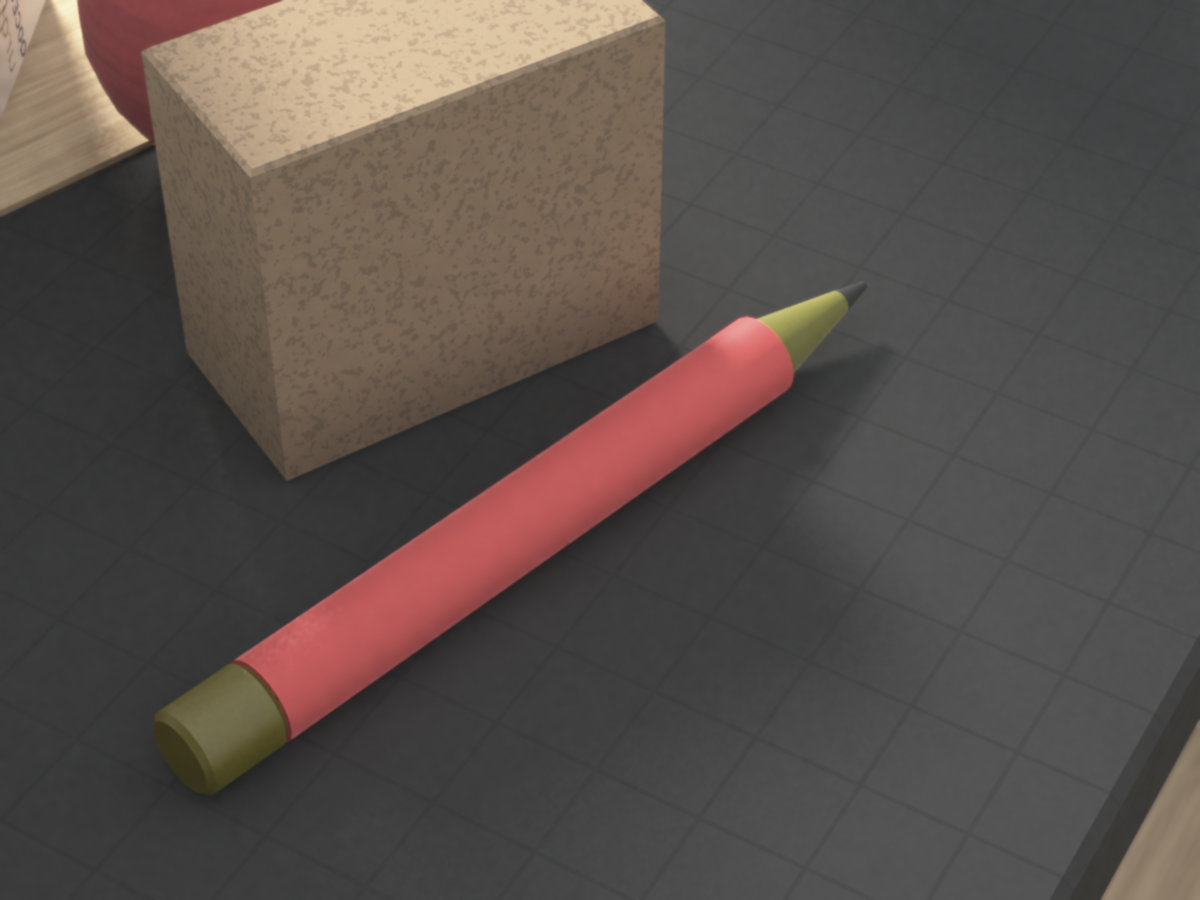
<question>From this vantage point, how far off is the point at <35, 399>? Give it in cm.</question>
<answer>Around 42.2cm</answer>
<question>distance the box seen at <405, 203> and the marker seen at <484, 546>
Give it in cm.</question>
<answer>Around 5.3cm</answer>
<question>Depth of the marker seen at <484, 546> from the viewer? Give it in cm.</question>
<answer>Around 38.2cm</answer>
